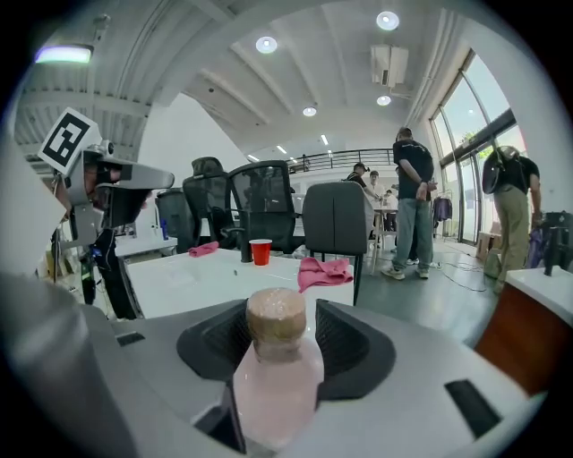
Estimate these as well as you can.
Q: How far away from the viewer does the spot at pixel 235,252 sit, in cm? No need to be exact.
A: About 57 centimetres from the camera.
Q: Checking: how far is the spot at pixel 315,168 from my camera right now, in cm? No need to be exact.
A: Roughly 554 centimetres from the viewpoint.
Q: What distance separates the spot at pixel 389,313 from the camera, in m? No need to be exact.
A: The spot at pixel 389,313 sits about 0.71 metres away.
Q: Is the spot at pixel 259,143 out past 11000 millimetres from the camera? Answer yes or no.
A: no
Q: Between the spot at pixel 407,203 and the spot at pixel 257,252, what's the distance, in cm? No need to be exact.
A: It's about 148 centimetres.
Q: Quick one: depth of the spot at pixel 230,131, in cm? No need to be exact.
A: 523 centimetres or so.
